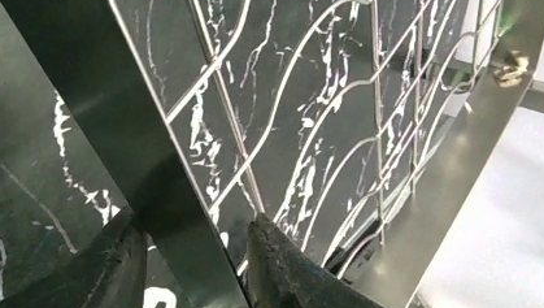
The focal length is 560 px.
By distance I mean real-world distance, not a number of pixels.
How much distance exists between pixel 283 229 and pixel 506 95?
0.631 ft

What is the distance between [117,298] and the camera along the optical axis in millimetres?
105

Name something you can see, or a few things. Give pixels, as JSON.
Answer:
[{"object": "rack", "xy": [42, 30]}]

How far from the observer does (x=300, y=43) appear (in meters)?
0.272

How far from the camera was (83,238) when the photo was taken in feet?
0.626

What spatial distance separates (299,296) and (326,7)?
21.5 centimetres

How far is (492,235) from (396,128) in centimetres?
30.4

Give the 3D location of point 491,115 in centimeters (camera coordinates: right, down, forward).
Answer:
(14.8, -2.7, 40.2)

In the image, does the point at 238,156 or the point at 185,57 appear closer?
the point at 185,57

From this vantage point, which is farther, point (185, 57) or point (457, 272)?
point (457, 272)

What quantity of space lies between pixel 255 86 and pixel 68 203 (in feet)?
0.343

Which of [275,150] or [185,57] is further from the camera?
[275,150]

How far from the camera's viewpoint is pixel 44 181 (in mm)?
166

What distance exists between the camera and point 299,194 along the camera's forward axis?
336 millimetres

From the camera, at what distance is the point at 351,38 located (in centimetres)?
31.8

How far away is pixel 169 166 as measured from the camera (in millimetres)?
131

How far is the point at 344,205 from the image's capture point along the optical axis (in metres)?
0.412

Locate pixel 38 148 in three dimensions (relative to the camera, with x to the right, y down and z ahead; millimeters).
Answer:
(-69, -2, 160)
